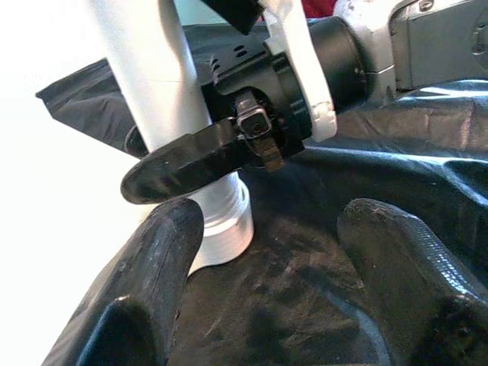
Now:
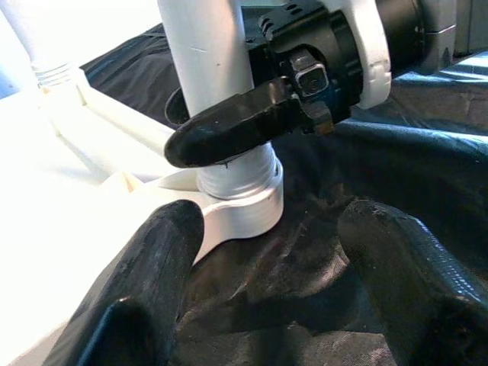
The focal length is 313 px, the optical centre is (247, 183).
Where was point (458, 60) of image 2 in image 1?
[403, 94]
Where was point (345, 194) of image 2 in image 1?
[315, 217]
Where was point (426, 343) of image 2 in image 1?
on the gripper
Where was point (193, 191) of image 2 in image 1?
hidden
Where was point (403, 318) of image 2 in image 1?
on the gripper
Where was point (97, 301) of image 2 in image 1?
on the gripper
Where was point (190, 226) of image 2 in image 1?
on the gripper
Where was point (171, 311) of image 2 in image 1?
on the gripper
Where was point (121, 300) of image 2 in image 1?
on the gripper
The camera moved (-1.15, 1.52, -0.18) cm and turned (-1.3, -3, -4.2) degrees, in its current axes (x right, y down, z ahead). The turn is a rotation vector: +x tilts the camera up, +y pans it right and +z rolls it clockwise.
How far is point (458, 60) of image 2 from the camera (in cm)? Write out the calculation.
Same point in image 1: (403, 94)
Lens distortion: small
Corrected for the turn = (403, 94) rotated by (1.3, 3, 4.2) degrees = (432, 96)
Parallax in y = 96 - 60 = 36 px
Pixels from centre = 96 - 183 = -87 px
Depth = (focal length * move down - pixels from centre * move ahead) / parallax = (313 * 1.52 - (-87) * (-0.18)) / 36 = (475.76 - 15.66) / 36 = 460.1 / 36 = 12.8 cm
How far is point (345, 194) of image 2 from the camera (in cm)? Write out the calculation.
Same point in image 1: (315, 217)
Lens distortion: small
Corrected for the turn = (315, 217) rotated by (1.3, 3, 4.2) degrees = (330, 216)
Parallax in y = 216 - 194 = 22 px
Pixels from centre = 216 - 183 = 33 px
Depth = (focal length * move down - pixels from centre * move ahead) / parallax = (313 * 1.52 - 33 * (-0.18)) / 22 = (475.76 - (-5.94)) / 22 = 481.7 / 22 = 21.9 cm
